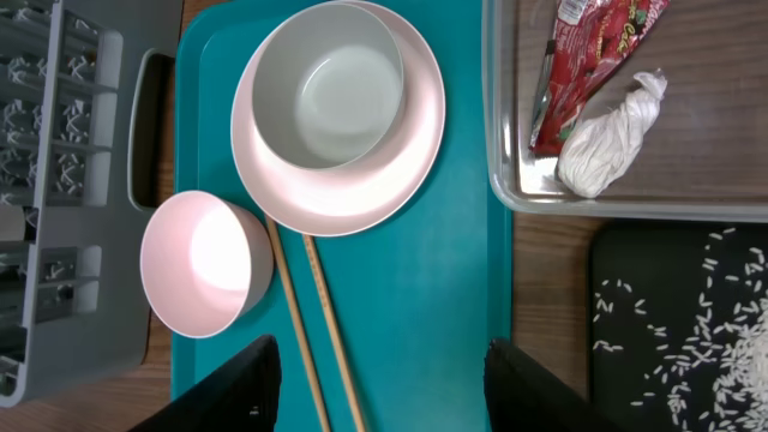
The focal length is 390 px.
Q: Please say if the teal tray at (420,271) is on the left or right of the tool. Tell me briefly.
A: Confirmed: right.
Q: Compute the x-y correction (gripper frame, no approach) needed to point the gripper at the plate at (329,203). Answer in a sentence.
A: The sideways and vertical offset from the gripper's axis to the plate at (329,203) is 44 millimetres to the left and 54 millimetres down.
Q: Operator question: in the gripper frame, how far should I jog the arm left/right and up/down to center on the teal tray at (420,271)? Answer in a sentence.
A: Go 30 millimetres to the right and 94 millimetres down.
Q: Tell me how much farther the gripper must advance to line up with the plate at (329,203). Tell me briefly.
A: 224 millimetres forward.
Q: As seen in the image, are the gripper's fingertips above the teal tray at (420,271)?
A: No.
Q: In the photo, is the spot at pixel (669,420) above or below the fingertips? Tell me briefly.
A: The spot at pixel (669,420) appears below the fingertips in the photo.
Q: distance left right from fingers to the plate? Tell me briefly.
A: Just about 44 millimetres to the left.
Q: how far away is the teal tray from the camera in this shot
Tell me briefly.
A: Looks like 300 millimetres.
